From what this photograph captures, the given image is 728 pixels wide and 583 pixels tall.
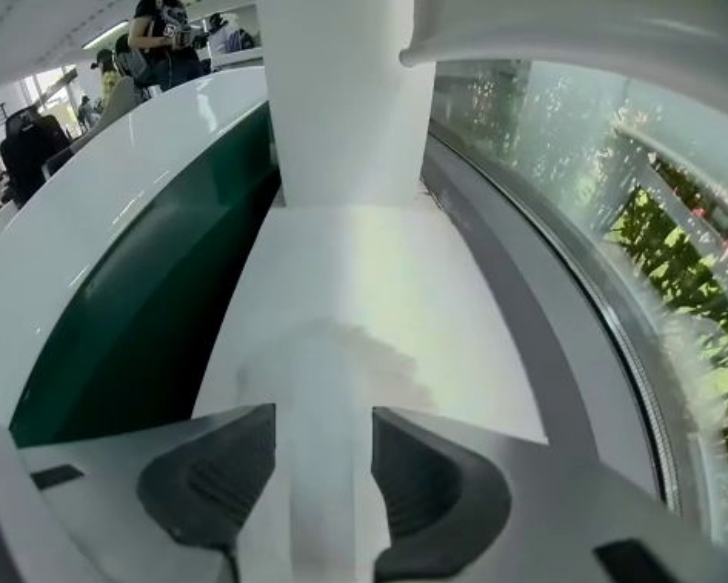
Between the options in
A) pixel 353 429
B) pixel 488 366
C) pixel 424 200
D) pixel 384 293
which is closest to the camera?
pixel 353 429

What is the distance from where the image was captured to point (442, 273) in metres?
0.256

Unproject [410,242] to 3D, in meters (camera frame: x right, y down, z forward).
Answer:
(0.057, -0.060, 0.283)

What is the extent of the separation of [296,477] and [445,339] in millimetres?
164

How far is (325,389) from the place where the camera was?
6.75 inches

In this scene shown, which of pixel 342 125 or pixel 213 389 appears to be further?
pixel 342 125

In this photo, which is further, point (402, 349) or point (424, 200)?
point (424, 200)

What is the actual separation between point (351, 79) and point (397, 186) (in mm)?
149

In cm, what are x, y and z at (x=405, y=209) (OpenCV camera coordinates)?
(6.1, -11.6, 32.5)

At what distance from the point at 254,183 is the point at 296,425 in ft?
1.210

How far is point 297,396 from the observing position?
16.6cm

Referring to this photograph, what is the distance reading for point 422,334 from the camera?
20.8 cm

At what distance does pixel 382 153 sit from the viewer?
27.4cm

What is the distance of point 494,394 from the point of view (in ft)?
0.586

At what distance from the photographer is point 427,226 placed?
0.304 metres

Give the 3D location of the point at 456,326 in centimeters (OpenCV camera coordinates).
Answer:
(8.7, 3.3, 21.6)

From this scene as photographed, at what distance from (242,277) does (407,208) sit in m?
0.243

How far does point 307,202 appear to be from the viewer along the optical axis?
12.45 inches

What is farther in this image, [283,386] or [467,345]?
[467,345]

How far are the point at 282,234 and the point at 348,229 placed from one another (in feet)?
0.283

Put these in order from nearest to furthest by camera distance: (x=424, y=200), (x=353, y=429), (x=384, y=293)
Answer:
(x=353, y=429) → (x=384, y=293) → (x=424, y=200)

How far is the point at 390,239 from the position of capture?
284 mm

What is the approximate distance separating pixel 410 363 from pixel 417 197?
0.264 m
